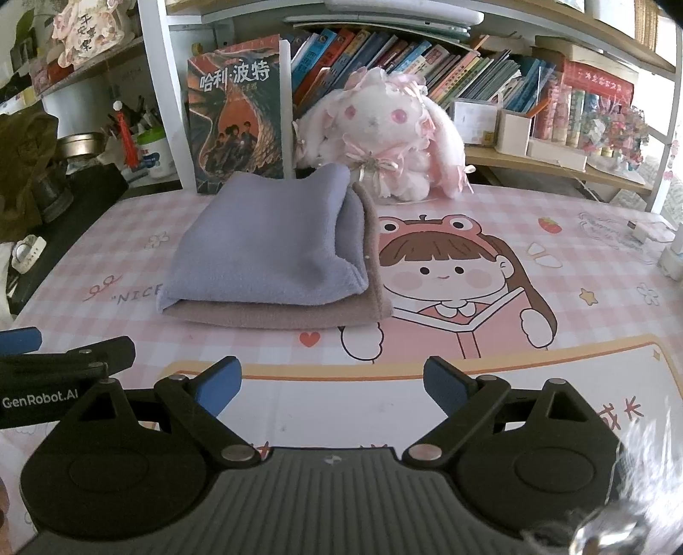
Work out how far the point at (468, 243) is from the camera's viewpoint.
0.341 m

Which one's nearer, the point at (410, 381) or the point at (476, 292)?
the point at (410, 381)

The point at (429, 227) — depth?
0.368 m

Of the two, the point at (93, 483) and the point at (283, 258), which one is farther back?
the point at (283, 258)

Along the viewing direction, how far away is the point at (499, 489)?
0.040 m

